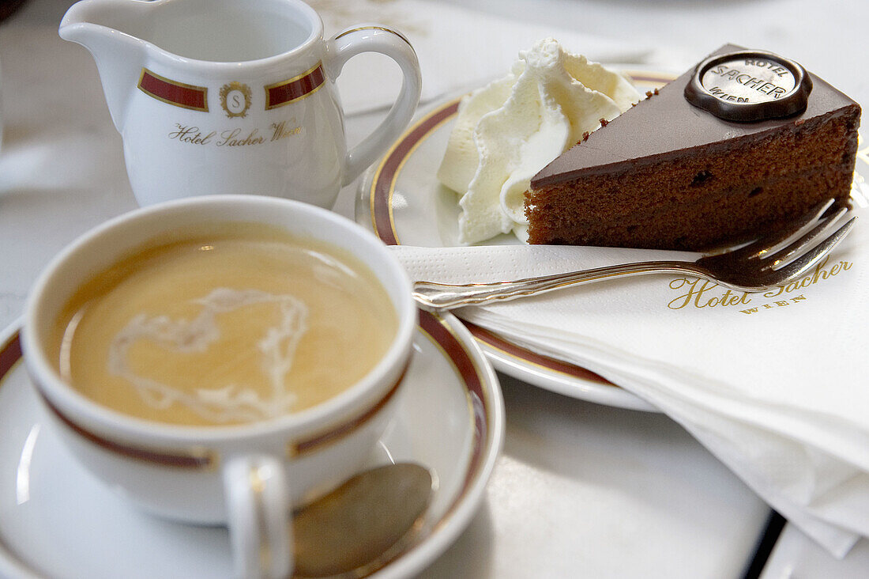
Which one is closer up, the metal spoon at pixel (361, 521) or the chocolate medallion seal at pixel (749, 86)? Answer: The metal spoon
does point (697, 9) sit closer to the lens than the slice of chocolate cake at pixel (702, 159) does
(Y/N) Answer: N
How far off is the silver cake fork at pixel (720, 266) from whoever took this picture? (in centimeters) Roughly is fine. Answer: 38 cm
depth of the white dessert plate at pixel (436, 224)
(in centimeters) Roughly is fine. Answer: 40 cm
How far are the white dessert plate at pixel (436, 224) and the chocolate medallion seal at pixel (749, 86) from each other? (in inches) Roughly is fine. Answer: 5 in
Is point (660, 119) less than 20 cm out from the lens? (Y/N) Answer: N
